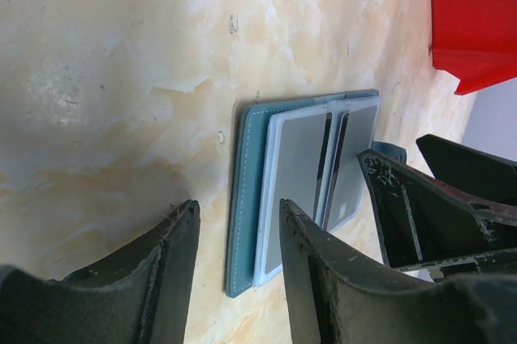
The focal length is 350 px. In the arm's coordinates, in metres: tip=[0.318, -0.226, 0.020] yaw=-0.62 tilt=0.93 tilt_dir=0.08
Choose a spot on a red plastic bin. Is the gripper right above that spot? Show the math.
Red plastic bin: at (488, 0)
Going straight down, the gripper lands at: (210, 196)
Offset right in the image ≈ 0.262 m
Offset up in the image ≈ 0.100 m
Image right, in the arm's axes = (cos(yaw), sin(yaw)) = (cos(-0.62), sin(-0.62)) = (0.814, -0.581)
Image up, in the arm's axes = (-sin(yaw), cos(yaw)) = (0.581, 0.814)
Move = offset right · image right + offset up · image up = 0.262 · (0.814, -0.581) + 0.100 · (0.581, 0.814) = (0.271, -0.071) m
New position = tip + move = (0.318, -0.226) + (0.271, -0.071) = (0.589, -0.297) m
Distance to move = √(0.271² + (-0.071)²) = 0.280 m
Lined up (within 0.02 m)? 0.280 ≥ 0.02, so no
